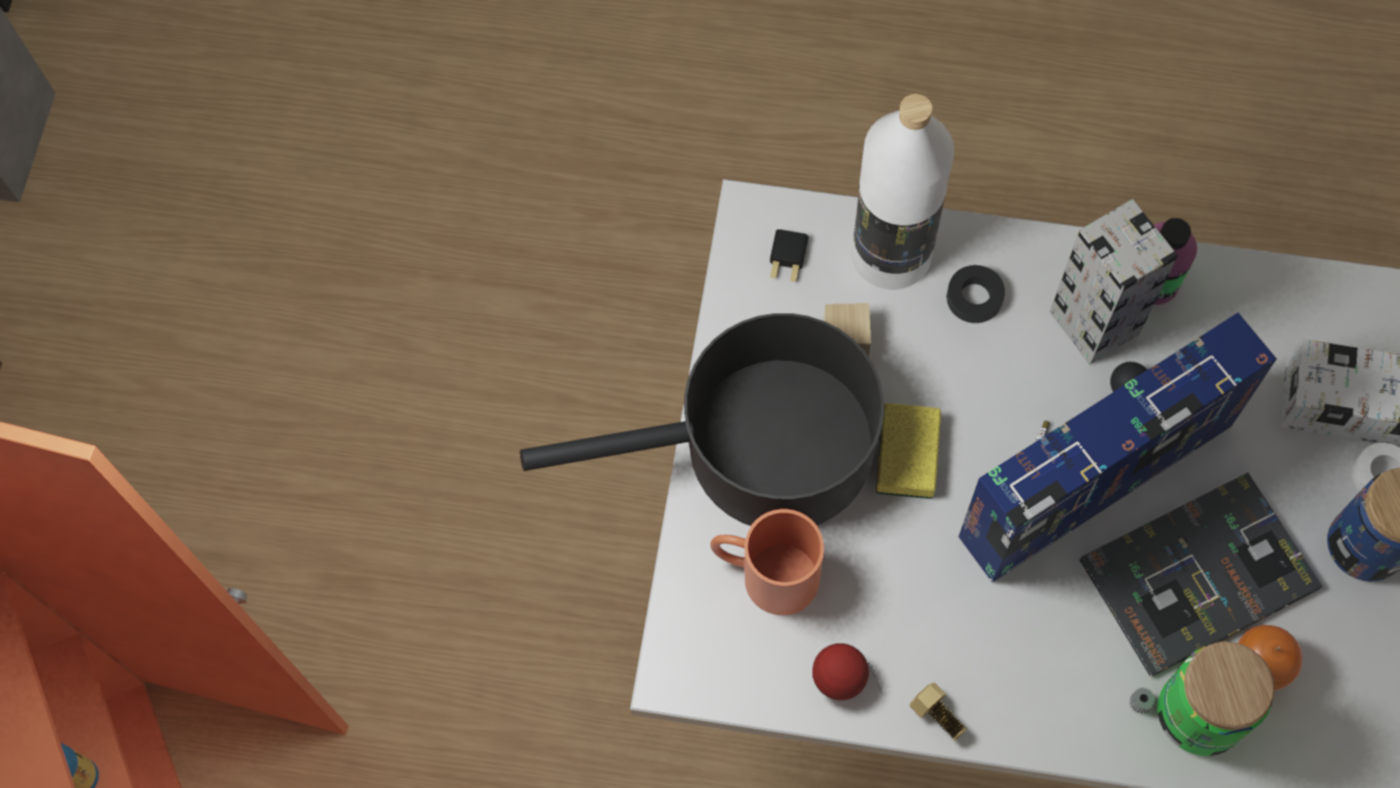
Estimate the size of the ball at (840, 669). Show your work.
True size ≈ 5.5 cm
Edge pixels: (840, 643), (840, 700)
Size in the image = 700 − 643 = 57 px
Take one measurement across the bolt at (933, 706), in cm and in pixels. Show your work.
True size ≈ 5.8 cm
Edge pixels: (919, 692), (961, 733)
Size in the image = √((961 − 919)² + (733 − 692)²) = 59 px
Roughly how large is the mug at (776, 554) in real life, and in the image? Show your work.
True size ≈ 9.5 cm
Edge pixels: (752, 524), (812, 599)
Size in the image = √((812 − 752)² + (599 − 524)²) = 96 px
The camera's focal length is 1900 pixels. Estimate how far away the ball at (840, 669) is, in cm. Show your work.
Depth = focal length × true size / size in the image = 1900 × 5.5 / 57 = 183.3 cm
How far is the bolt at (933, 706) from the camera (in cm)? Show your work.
Depth = focal length × true size / size in the image = 1900 × 5.8 / 59 = 186.8 cm
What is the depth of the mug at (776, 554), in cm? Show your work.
Depth = focal length × true size / size in the image = 1900 × 9.5 / 96 = 188.0 cm
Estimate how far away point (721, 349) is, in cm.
195.0
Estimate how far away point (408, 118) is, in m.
3.127
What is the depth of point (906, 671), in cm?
190.6
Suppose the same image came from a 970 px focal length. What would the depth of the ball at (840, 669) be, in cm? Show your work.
Depth = focal length × true size / size in the image = 970 × 5.5 / 57 = 93.6 cm
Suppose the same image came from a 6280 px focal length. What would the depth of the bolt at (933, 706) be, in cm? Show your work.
Depth = focal length × true size / size in the image = 6280 × 5.8 / 59 = 617.4 cm
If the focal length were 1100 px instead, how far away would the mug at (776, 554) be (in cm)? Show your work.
Depth = focal length × true size / size in the image = 1100 × 9.5 / 96 = 108.9 cm
